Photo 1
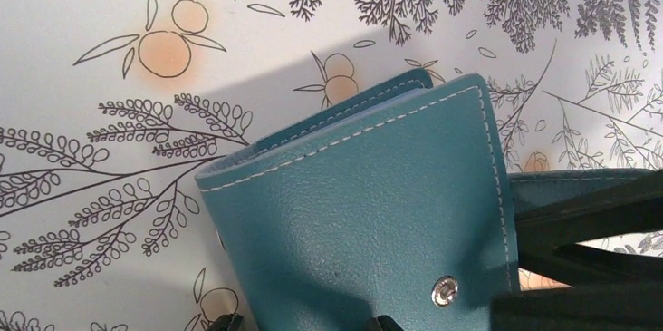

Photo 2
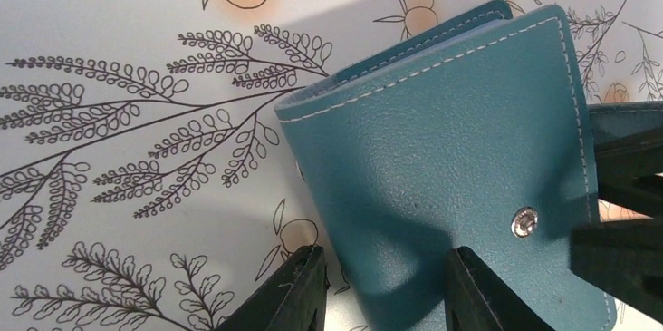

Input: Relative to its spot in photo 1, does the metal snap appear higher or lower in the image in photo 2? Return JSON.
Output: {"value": "higher"}
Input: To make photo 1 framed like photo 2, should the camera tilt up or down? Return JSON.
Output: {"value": "down"}
